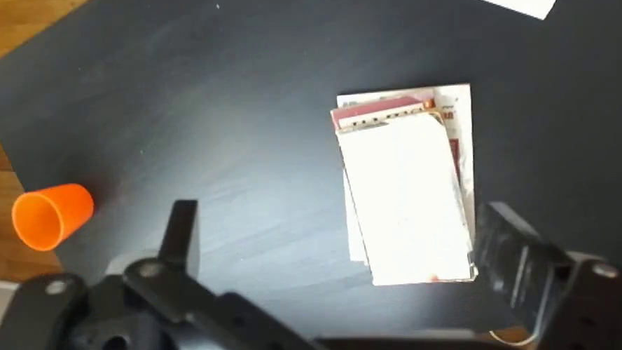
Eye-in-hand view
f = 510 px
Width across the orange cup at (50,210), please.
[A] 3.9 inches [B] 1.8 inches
[A]
